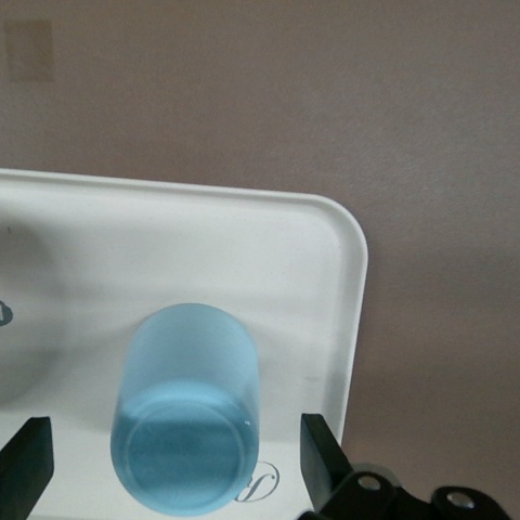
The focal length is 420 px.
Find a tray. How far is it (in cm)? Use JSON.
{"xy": [87, 254], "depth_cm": 22.5}
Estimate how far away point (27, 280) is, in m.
0.226
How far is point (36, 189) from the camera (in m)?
0.219
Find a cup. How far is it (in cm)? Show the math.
Location: (185, 427)
Edge pixels: (117, 408), (257, 410)
Apparent span = sqrt((257 - 117)**2 + (410 - 408)**2) = 140 px
Physical span ~ 5.1 cm
Depth = focal length * physical span / apparent span = 420 * 5.1 / 140 = 15.3 cm
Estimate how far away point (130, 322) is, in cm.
23.1
